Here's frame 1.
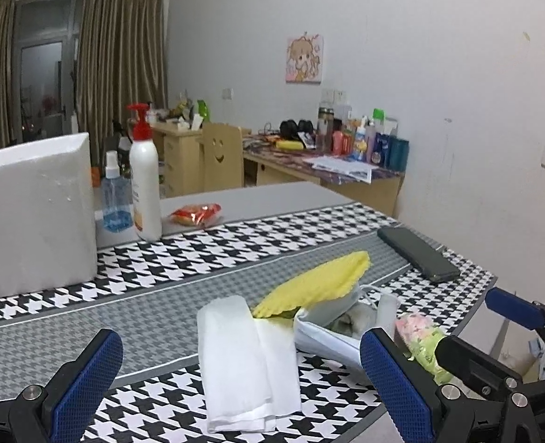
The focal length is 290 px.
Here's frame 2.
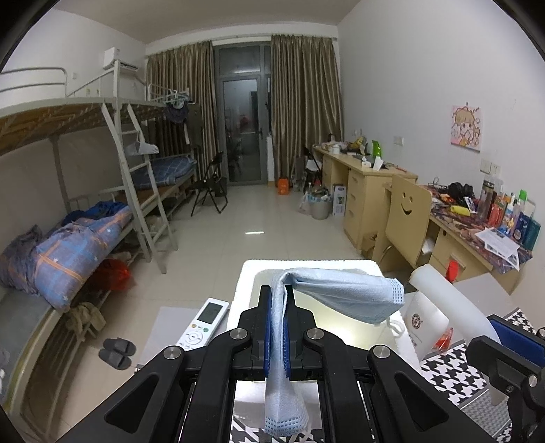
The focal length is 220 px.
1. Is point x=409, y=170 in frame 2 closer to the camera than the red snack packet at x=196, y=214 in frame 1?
No.
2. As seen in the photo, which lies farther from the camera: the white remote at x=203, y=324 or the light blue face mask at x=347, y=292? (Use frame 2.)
The white remote.
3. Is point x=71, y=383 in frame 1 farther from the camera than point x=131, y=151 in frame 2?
No.
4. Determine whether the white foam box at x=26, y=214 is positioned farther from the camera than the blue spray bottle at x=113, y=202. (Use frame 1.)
No.
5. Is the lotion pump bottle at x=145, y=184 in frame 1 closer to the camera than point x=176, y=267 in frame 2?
Yes.
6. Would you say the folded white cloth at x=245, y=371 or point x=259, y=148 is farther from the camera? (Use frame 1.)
Point x=259, y=148.
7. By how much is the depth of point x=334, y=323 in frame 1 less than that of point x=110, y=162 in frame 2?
1996 millimetres.
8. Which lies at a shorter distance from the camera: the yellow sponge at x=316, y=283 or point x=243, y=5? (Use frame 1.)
The yellow sponge at x=316, y=283.
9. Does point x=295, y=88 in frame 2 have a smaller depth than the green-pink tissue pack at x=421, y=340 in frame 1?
No.
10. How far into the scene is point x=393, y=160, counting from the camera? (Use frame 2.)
1974 millimetres.
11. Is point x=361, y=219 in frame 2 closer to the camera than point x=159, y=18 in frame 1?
Yes.
